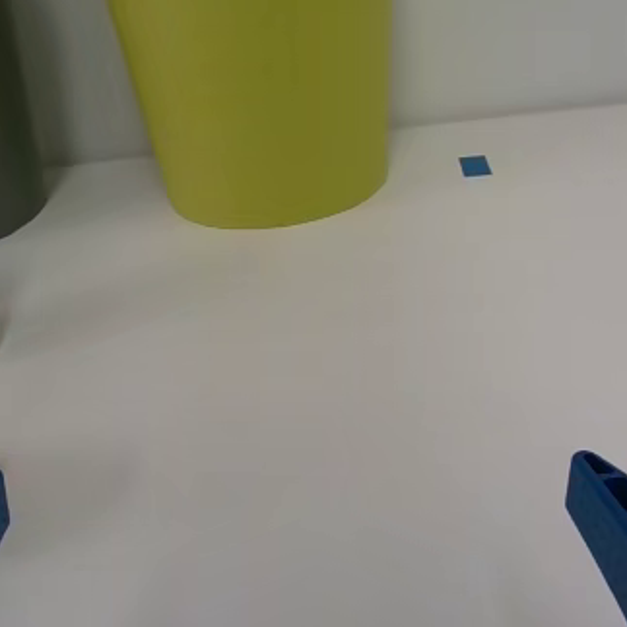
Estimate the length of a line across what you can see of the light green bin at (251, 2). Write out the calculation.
True size ≈ 17.0 cm
Opposite edges: (120, 36), (392, 4)
Size in pixels = sqrt((392 - 120)^2 + (36 - 4)^2) = 274 px
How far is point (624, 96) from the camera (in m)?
0.63
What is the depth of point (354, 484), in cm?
28.1
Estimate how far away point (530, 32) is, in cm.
60.6
